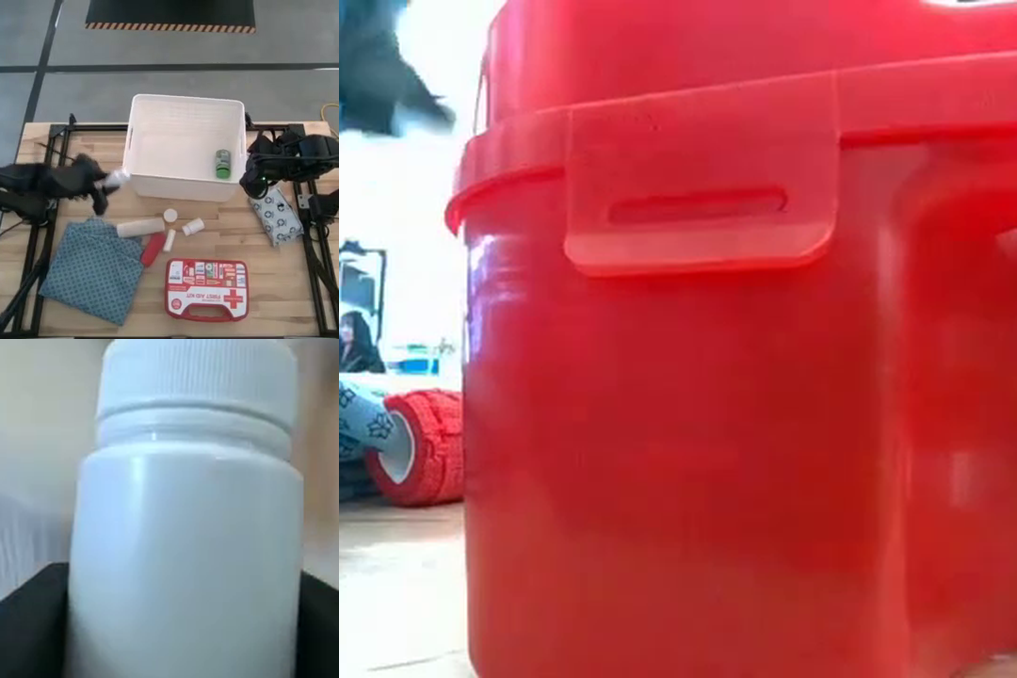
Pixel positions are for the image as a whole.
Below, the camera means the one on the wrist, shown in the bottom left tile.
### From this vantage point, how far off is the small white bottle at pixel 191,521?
8.2 cm

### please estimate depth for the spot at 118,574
8.3 cm

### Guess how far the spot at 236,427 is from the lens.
8.6 cm

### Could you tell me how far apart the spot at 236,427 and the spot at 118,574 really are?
2.9 cm

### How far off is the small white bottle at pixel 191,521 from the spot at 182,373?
2.4 cm

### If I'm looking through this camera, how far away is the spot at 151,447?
8.4 cm

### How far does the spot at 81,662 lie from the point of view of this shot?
8.5 cm

